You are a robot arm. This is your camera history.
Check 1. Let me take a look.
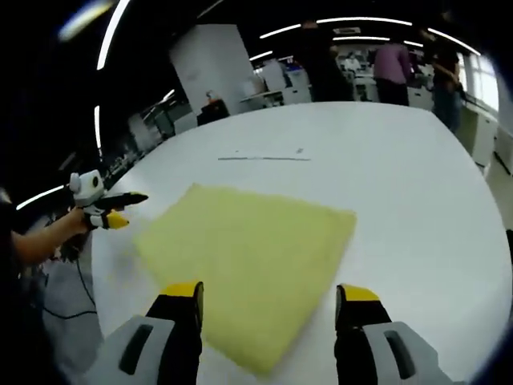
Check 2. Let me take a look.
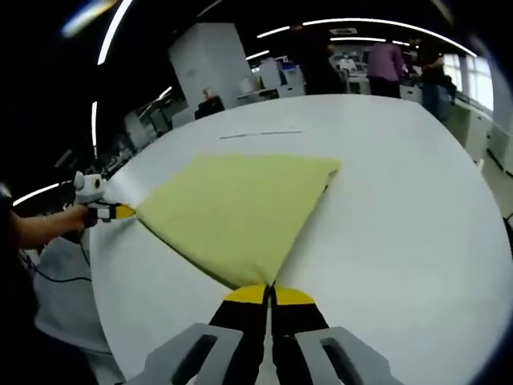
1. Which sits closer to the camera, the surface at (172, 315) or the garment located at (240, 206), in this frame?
The surface at (172, 315).
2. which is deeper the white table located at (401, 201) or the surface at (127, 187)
The surface at (127, 187).
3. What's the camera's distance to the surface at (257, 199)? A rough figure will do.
8 inches.
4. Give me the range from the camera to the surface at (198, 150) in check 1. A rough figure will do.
26 inches.
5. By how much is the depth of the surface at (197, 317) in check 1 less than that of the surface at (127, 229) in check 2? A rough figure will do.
9 inches.
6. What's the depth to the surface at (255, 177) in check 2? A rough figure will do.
10 inches.
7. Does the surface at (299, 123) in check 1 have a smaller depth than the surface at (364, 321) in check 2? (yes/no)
No.
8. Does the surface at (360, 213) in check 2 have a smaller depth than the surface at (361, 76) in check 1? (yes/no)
Yes.
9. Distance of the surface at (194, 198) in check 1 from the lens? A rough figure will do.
14 inches.
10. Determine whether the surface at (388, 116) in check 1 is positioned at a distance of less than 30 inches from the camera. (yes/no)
Yes.
